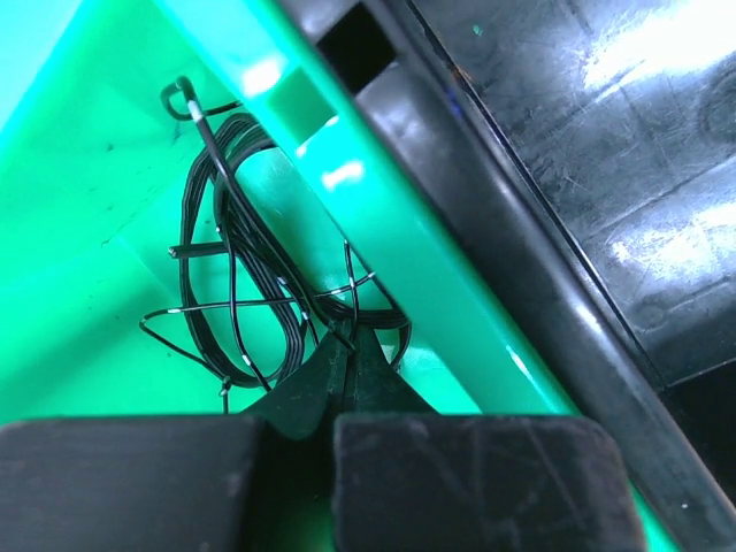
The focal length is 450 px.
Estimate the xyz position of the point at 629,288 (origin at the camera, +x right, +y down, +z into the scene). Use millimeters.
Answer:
(73, 2, 126)

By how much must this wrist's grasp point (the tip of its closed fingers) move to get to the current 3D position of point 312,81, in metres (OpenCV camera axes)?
(-0.003, -0.047, -0.082)

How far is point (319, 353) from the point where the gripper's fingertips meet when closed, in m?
0.04

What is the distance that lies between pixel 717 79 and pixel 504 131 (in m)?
0.05

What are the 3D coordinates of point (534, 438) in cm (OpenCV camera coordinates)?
(1.2, 1.2, 3.3)

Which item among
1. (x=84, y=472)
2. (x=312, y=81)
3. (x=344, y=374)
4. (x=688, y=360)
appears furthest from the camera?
(x=688, y=360)

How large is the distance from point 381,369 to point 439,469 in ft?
0.23

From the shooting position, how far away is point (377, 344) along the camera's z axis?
11.9cm

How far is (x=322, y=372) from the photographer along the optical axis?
0.10 meters

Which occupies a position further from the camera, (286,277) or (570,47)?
(286,277)

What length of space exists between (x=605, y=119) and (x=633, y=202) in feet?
0.08

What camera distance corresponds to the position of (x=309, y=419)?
0.07m

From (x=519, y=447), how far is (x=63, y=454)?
0.03 meters

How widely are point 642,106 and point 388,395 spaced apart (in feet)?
0.30

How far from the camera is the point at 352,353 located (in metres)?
0.11

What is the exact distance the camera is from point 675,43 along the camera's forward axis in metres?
0.10

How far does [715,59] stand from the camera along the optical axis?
10.2 centimetres

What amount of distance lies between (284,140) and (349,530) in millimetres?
58

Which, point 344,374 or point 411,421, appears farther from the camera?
point 344,374

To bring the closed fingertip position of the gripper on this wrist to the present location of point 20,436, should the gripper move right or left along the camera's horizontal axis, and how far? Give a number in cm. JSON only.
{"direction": "left", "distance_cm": 2.1}

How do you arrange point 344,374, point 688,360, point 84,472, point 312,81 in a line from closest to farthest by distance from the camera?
point 84,472 → point 312,81 → point 344,374 → point 688,360

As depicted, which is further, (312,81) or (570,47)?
(570,47)

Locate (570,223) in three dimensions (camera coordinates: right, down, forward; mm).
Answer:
(54, -16, 122)

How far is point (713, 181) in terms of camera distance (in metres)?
0.11

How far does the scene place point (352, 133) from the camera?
6.9 cm

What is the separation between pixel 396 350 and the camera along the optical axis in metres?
0.15
